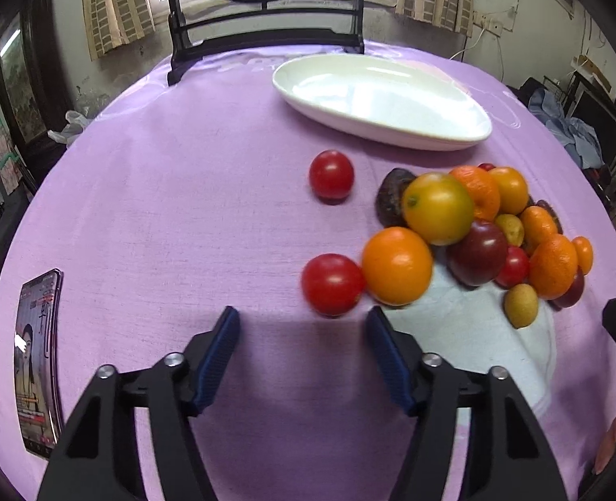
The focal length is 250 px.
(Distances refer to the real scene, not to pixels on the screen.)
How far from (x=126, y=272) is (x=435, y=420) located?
0.177m

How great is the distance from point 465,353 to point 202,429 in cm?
14.5

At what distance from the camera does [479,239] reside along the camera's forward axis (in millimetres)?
112

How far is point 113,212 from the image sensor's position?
0.512 feet

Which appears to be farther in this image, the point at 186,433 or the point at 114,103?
the point at 114,103

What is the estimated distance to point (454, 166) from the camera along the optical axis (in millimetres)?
194

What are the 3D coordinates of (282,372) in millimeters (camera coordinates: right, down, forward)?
(-12, 59, 108)

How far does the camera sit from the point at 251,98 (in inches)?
9.83

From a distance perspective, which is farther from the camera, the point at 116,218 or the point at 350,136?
the point at 350,136

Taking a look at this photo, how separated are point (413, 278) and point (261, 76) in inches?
13.26

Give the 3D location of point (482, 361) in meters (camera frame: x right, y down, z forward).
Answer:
(0.101, 0.064, 0.107)

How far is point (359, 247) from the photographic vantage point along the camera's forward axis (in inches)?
5.78

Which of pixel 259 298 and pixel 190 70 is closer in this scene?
pixel 259 298

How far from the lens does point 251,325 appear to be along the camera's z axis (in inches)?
4.74

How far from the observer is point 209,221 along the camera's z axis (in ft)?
0.505

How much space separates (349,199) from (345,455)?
15.4 centimetres

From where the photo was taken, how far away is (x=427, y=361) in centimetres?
7.2
